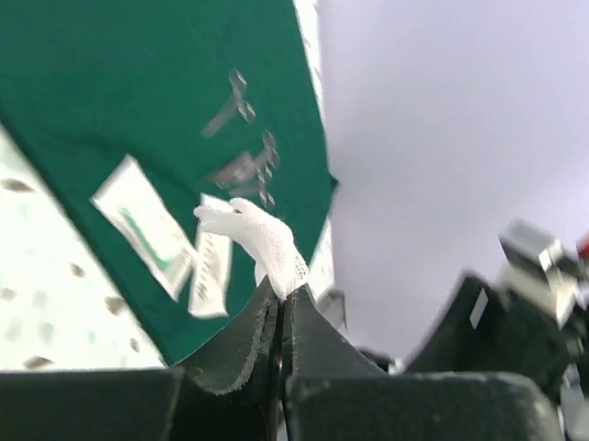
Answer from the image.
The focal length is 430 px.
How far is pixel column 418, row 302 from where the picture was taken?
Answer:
~905 mm
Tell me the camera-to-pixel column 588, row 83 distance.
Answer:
~721 mm
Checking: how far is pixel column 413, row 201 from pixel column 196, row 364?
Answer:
~847 mm
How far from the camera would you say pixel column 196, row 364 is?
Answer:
~75 mm
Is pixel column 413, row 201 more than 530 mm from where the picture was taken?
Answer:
yep
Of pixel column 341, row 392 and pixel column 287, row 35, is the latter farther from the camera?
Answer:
yep
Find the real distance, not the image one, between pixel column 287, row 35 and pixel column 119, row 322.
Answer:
~545 mm
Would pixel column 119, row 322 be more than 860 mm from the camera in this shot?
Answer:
nope
